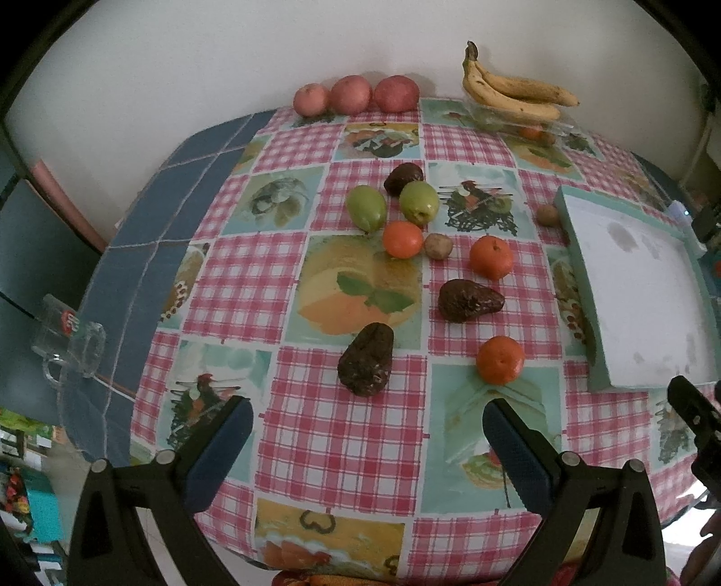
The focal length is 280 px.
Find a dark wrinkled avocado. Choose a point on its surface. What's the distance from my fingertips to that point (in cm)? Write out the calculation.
Where the fingertips would meet: at (364, 388), depth ≈ 13.1 cm
Dark wrinkled avocado: at (364, 365), depth ≈ 18.6 cm
Ahead = object depth − fingertip depth = 18.6 − 13.1 = 5.5 cm
Right of the fingertips ≈ 0.0 cm
Down from the fingertips ≈ -0.2 cm
Distance = √(ahead² + right² + down²) = √(5.5² + 0.0² + (-0.2)²) = 5.5 cm
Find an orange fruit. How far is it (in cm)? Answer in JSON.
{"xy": [499, 361], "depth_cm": 17.8}
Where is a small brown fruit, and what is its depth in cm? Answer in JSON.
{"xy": [436, 244], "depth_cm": 23.3}
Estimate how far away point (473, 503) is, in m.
0.159
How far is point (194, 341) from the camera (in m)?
0.243
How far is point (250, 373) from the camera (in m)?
0.224
